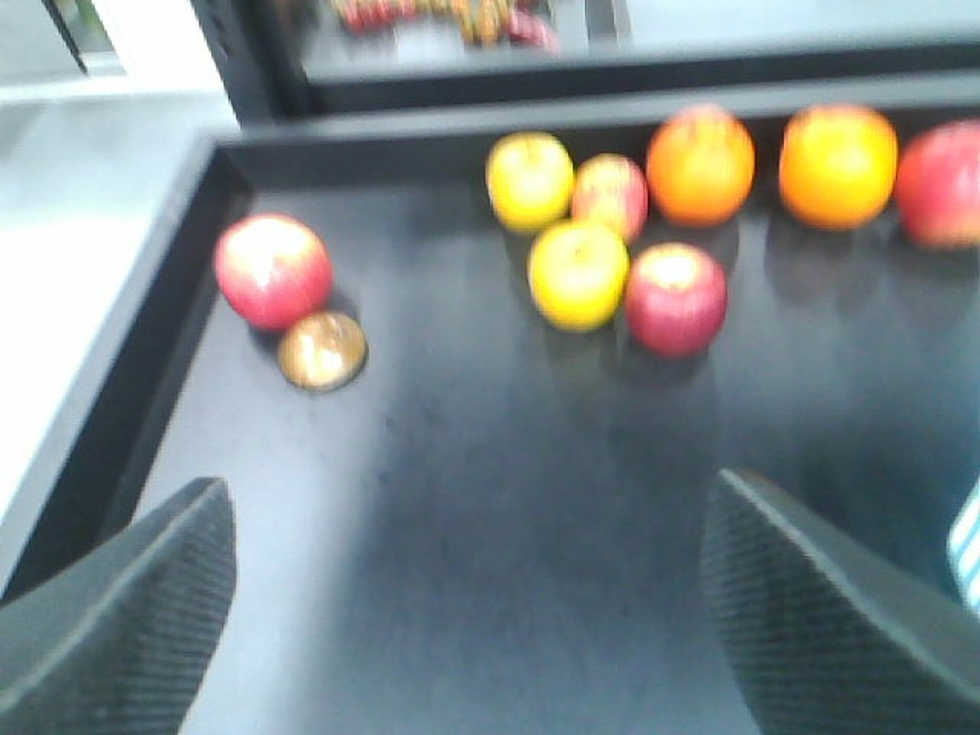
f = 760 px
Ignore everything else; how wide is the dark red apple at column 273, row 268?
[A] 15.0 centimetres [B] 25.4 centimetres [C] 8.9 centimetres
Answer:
[C]
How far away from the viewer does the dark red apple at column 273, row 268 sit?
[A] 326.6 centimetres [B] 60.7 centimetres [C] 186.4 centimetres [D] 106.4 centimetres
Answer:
[B]
